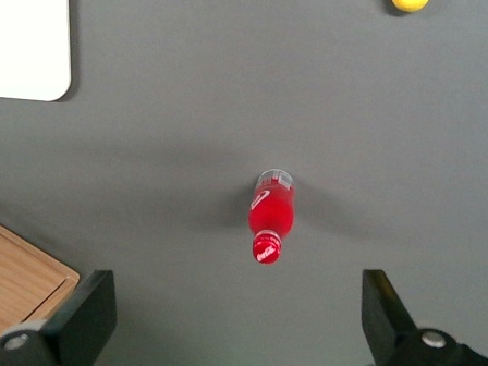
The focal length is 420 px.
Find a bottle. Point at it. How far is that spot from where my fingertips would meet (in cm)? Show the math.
Where the fingertips would meet: at (233, 278), depth ≈ 15.5 cm
Bottle: at (270, 218), depth ≈ 43.5 cm
Forward = object depth - fingertip depth = 43.5 - 15.5 = 28.0 cm
Right of the fingertips ≈ 2.1 cm
Down from the fingertips ≈ 3.3 cm
Straight-line distance = √(forward² + right² + down²) = √(28.0² + 2.1² + 3.3²) = 28.3 cm
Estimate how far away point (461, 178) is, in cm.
56.5
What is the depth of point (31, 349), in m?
0.10
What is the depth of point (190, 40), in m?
0.55
